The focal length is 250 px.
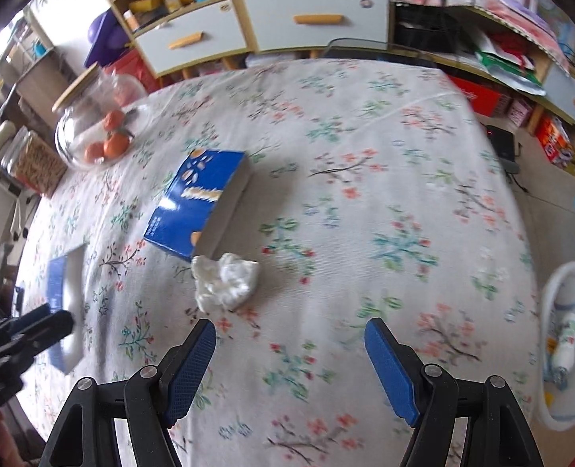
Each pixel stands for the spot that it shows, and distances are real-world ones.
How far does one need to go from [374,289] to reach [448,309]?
0.055 meters

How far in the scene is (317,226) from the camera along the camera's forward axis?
17.2 centimetres

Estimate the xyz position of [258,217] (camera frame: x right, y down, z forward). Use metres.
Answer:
(-0.022, -0.012, 0.184)

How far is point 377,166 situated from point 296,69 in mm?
191

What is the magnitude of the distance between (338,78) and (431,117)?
0.385 ft

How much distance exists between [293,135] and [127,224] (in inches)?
7.27

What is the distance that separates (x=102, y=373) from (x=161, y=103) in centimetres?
34.9

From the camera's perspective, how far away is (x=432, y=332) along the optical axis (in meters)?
0.127

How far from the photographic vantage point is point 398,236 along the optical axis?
0.521ft

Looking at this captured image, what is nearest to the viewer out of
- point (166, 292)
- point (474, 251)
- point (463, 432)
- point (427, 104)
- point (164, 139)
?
point (463, 432)

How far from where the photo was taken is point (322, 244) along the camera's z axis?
0.166 metres

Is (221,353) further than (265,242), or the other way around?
(265,242)

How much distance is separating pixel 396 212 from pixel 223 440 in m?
0.205

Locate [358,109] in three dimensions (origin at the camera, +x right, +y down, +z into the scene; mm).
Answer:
(70, -127, 219)

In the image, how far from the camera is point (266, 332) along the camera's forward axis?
0.148m

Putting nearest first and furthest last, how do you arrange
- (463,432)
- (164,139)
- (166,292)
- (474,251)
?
(463,432)
(474,251)
(166,292)
(164,139)

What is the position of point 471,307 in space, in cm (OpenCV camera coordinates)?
(12.6, 4.7, 12.7)

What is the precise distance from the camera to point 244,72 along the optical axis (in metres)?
0.281

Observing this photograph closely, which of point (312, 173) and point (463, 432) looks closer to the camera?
point (463, 432)

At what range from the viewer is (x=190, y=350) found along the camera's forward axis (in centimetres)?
8.3

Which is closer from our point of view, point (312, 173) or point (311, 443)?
point (311, 443)

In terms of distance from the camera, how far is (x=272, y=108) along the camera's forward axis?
0.783ft

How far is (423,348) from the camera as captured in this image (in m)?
0.124
